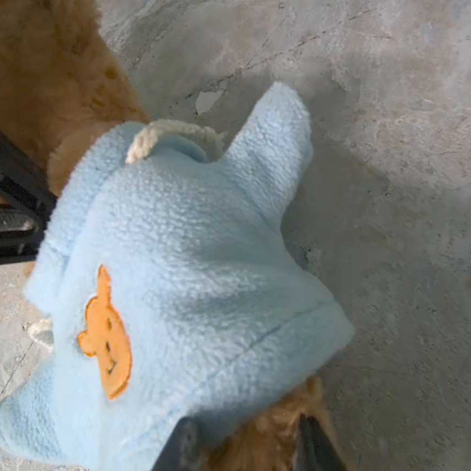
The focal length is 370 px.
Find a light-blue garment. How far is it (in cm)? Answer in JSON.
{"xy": [235, 324], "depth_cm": 9.2}
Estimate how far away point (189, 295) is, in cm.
10.0
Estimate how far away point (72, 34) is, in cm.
16.2
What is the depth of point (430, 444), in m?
0.144
